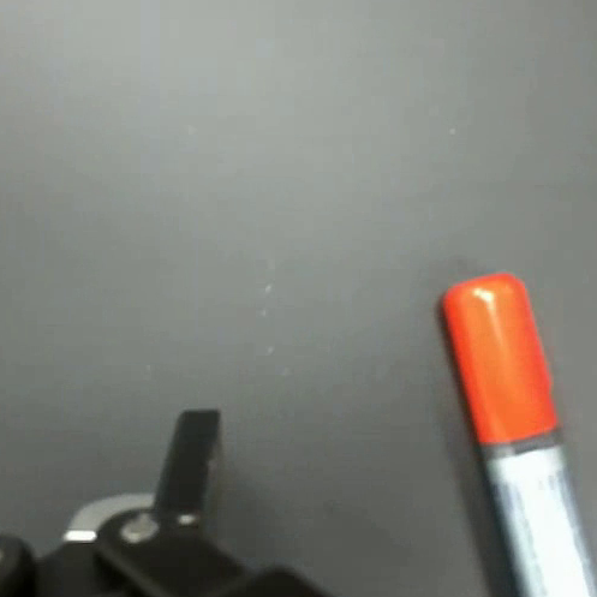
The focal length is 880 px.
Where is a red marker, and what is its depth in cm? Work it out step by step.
Location: (500, 356)
Endpoints: (486, 469), (562, 449)
Apparent span = sqrt((562 - 486)^2 + (469 - 449)^2) = 79 px
True span: about 1.7 cm
Depth = focal length * true span / apparent span = 880 * 1.7 / 79 = 18.9 cm
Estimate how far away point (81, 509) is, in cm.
20.6
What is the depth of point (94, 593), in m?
0.112
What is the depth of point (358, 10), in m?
0.211
